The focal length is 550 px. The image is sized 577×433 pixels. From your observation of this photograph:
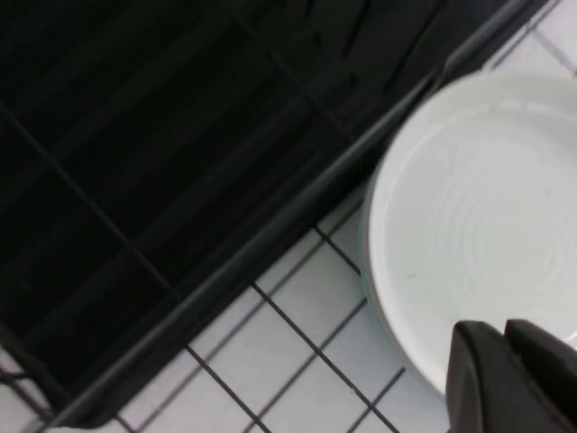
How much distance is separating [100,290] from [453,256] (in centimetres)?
20.5

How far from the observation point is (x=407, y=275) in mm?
308

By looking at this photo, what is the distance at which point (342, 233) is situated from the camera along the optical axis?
351mm

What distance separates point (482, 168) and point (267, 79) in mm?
153

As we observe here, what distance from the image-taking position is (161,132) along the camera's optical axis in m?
0.354

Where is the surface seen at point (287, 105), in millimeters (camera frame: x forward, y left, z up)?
(370, 2, 79)

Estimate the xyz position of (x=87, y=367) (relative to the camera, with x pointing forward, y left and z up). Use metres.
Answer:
(0.306, 0.113, -0.081)

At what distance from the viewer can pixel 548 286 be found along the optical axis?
321 millimetres

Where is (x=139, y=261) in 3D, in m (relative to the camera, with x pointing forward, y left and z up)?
(0.328, 0.090, -0.024)

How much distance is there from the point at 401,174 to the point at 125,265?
6.72 inches

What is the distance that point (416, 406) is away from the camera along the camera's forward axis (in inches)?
12.97

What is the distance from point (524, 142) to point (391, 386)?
0.547 ft

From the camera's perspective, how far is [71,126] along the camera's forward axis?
347mm

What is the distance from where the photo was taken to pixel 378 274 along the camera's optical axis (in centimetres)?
29.3

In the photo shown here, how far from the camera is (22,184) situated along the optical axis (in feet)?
1.090

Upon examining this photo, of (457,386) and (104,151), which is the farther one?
(104,151)

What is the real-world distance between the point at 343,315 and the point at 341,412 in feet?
0.185

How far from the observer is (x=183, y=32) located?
376 mm

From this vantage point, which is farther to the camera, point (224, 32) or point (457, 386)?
point (224, 32)

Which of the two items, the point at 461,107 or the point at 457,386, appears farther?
the point at 461,107

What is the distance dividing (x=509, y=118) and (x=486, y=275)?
0.312 ft
